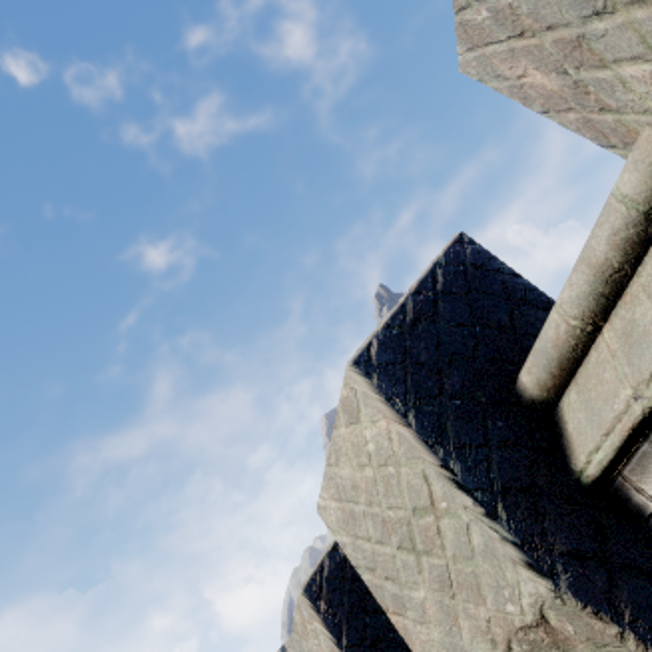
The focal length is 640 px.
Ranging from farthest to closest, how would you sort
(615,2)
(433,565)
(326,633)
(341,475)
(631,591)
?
(326,633)
(341,475)
(433,565)
(631,591)
(615,2)

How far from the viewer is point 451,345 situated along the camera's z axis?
3159 mm

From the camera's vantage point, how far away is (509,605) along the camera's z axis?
8.54 ft

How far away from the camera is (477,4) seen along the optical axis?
2.12 m

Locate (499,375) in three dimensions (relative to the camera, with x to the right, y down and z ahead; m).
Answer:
(0.76, 0.21, 3.06)

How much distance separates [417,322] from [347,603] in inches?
99.5

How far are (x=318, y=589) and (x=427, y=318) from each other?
8.33 feet

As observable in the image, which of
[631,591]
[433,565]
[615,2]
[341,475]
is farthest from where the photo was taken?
[341,475]

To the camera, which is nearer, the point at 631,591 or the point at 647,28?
the point at 647,28

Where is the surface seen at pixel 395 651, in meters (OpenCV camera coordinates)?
(0.43, 2.19, 4.59)

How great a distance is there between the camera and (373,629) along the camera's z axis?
4.67 metres

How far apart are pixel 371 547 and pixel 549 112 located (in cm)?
224

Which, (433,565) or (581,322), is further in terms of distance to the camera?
(433,565)

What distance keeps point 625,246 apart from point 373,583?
7.29 ft

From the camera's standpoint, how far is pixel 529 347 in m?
3.21

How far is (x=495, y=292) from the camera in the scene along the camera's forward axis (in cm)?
347

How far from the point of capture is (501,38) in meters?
2.24

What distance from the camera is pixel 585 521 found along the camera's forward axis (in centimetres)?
260

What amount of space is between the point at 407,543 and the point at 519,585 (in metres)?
0.69

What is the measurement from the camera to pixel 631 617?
2363 mm

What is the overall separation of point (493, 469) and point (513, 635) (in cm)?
63

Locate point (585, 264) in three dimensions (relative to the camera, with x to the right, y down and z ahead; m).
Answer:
(0.90, -0.23, 2.43)

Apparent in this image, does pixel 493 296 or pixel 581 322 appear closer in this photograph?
pixel 581 322
